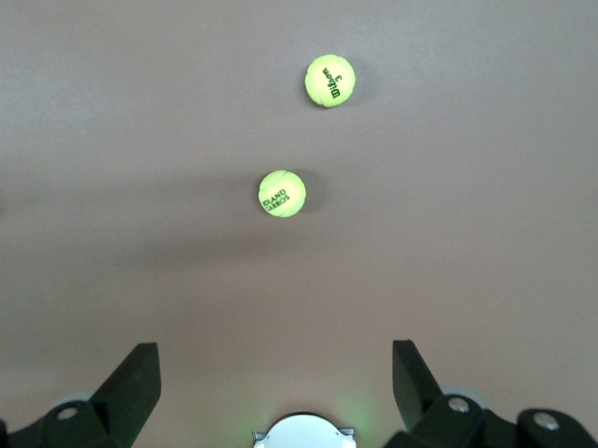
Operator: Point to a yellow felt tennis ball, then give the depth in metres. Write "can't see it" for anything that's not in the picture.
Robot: [282, 193], 0.562m
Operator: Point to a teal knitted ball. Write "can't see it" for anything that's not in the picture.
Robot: can't see it
